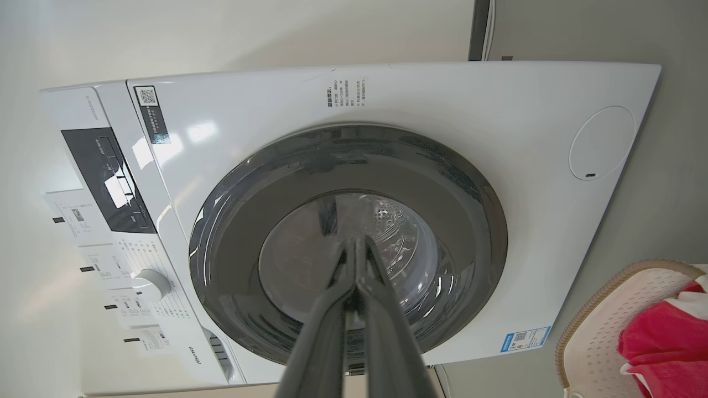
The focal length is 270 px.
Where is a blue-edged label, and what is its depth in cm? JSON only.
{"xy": [527, 339], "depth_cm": 56.8}
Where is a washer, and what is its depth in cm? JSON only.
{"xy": [456, 159], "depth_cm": 32.6}
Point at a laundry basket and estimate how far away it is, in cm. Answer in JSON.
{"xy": [593, 352], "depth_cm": 38.7}
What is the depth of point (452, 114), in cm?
32.5
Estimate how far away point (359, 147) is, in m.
0.308
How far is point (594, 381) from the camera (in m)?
0.376
